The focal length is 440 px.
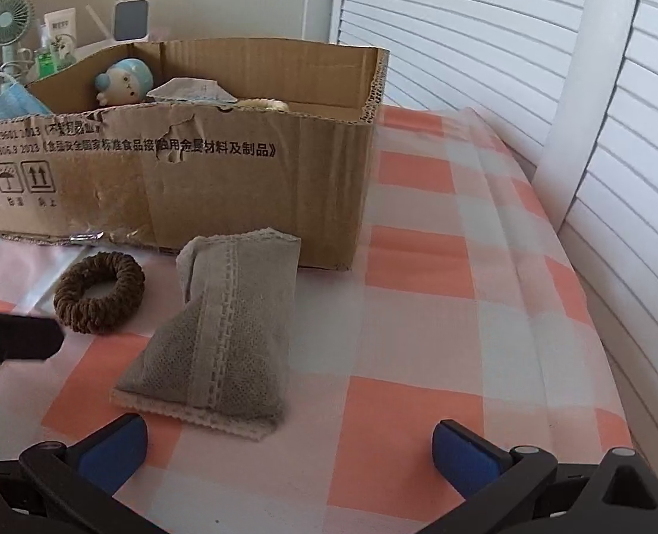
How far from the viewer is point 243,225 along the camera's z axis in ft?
0.649

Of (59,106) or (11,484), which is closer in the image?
(11,484)

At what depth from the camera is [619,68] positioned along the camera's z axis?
0.824 ft

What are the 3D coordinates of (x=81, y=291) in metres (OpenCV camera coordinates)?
(-0.116, 0.009, 0.185)

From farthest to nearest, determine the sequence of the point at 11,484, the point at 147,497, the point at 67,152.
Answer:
the point at 67,152 > the point at 147,497 > the point at 11,484

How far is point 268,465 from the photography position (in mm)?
137

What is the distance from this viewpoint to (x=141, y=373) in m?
0.145

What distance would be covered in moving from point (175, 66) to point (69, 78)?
0.375ft

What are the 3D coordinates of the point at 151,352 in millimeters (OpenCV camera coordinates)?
(-63, 30, 147)

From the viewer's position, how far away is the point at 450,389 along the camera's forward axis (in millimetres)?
167

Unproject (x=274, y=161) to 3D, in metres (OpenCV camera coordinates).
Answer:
(-0.022, -0.044, 0.177)

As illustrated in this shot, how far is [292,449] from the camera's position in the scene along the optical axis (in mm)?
143

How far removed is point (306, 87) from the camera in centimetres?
39.1

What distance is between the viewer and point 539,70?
0.379m

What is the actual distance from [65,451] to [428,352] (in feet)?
0.473

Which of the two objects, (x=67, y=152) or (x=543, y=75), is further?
(x=543, y=75)

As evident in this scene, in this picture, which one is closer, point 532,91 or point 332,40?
point 532,91

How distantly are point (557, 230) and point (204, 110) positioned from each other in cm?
30.3

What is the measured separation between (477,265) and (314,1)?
2.946ft

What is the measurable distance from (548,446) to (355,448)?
79 millimetres

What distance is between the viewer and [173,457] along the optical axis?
0.443 ft

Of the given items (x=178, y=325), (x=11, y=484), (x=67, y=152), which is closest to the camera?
(x=11, y=484)

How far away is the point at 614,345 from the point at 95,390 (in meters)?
0.343
